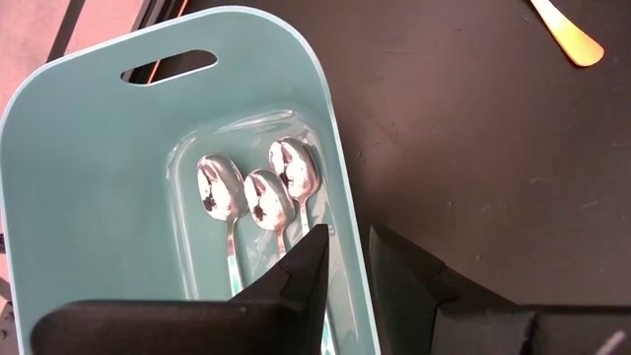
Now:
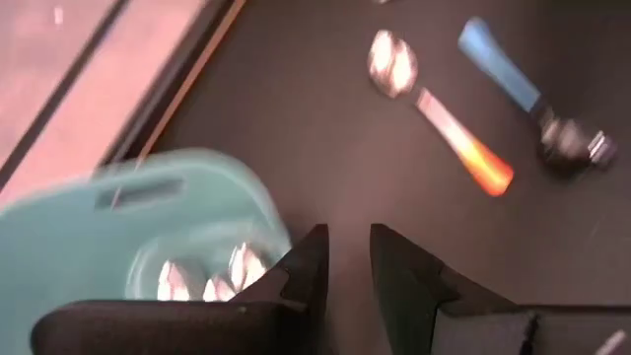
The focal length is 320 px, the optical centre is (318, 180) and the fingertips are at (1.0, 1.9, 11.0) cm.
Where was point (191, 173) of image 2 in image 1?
[226, 28]
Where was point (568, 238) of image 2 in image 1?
out of view
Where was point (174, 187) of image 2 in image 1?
[208, 56]
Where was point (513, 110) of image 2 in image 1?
out of view
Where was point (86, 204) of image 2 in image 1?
[105, 76]
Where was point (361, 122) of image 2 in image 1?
out of view
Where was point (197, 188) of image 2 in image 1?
[234, 55]
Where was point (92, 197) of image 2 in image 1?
[112, 66]
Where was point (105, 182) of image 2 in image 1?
[122, 41]
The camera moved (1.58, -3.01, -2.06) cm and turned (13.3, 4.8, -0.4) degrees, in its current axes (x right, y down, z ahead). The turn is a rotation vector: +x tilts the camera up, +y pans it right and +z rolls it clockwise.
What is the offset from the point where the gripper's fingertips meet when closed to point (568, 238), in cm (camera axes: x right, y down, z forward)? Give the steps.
Match in image 1: out of view, so can't triangulate
Depth ≈ 24.7 cm
Right of the camera ≈ 19.6 cm
Down from the camera ≈ 4.5 cm
Offset = (right, down, depth) − fingertips = (19.6, 4.5, 24.7) − (1.0, 1.9, 11.0) = (18.6, 2.6, 13.7) cm
Between the fingers? no
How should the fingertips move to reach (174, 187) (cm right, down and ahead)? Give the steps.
Match in image 1: (208, 56)
Lens distortion: small
Without the rotation = (208, 56) rotated by (-13.3, -4.8, 0.4) degrees = (185, 132)
Parallax in y = 132 − 187 = -55 px
Pixels from centre = 132 − 180 = -48 px
Depth = (focal length × move down − pixels from centre × move ahead) ÷ parallax = (320 × (-3.01) − (-48) × (-2.06)) ÷ (-55) = (-963.2 − 98.88) ÷ (-55) = -1062.08 ÷ (-55) = 19.3 cm
Right of the camera = (x − centre x) × depth ÷ focal length = (174 − 318) × 19.3 ÷ 320 = -8.7 cm
Down from the camera = (y − centre y) × depth ÷ focal length = (187 − 180) × 19.3 ÷ 320 = 0.4 cm
Offset = (right, down, depth) − fingertips = (-8.7, 0.4, 19.3) − (1.0, 1.9, 11.0) = (-9.7, -1.5, 8.3) cm
Between the fingers? no
